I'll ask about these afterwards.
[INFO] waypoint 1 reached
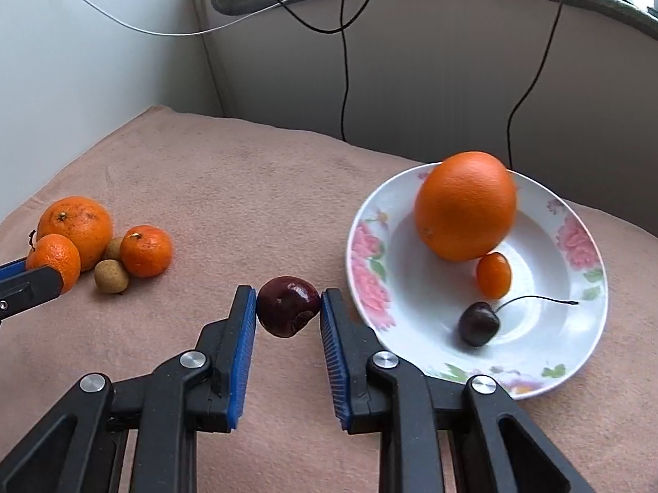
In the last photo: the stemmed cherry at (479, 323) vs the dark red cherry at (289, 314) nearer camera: the dark red cherry
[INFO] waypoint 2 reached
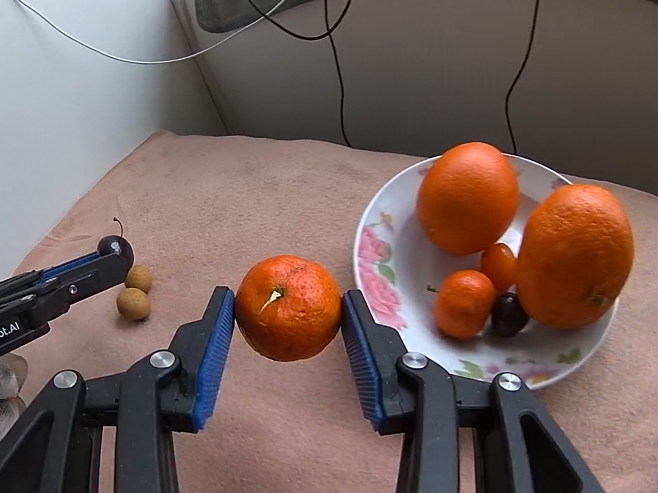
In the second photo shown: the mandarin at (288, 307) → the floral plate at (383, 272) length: 0.10 m
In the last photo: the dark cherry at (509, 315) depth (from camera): 0.14 m
